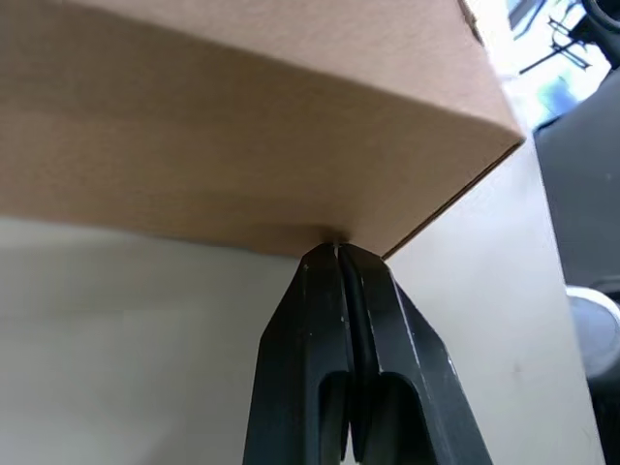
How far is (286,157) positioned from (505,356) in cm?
10.2

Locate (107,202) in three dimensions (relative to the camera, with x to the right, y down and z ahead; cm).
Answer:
(-4.1, -0.6, 7.7)

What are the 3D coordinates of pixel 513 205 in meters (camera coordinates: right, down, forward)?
(0.089, -0.012, 0.166)

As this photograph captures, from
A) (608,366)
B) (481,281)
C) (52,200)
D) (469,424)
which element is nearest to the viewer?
(469,424)

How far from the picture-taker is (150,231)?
9.0 centimetres

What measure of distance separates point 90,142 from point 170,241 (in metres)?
0.038

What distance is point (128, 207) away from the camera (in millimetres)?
79

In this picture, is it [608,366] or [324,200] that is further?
[608,366]

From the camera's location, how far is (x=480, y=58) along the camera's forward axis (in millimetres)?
71

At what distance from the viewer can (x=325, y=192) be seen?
75 mm

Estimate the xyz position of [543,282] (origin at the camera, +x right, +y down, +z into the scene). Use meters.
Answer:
(0.091, 0.019, 0.146)

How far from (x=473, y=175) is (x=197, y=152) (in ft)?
0.166

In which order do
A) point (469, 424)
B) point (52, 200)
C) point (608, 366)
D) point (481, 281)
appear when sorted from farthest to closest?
1. point (608, 366)
2. point (481, 281)
3. point (52, 200)
4. point (469, 424)

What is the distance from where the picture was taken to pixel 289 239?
0.094 metres

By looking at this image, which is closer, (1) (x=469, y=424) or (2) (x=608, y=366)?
(1) (x=469, y=424)

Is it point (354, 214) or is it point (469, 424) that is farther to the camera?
point (354, 214)

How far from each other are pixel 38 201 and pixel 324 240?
62 mm

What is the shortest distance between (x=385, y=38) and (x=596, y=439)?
0.445 ft

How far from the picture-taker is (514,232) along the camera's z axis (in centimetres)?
15.7

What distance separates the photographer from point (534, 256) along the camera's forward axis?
153 mm

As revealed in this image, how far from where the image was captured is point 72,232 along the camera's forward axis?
8.9 cm

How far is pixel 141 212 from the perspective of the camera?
0.266 feet
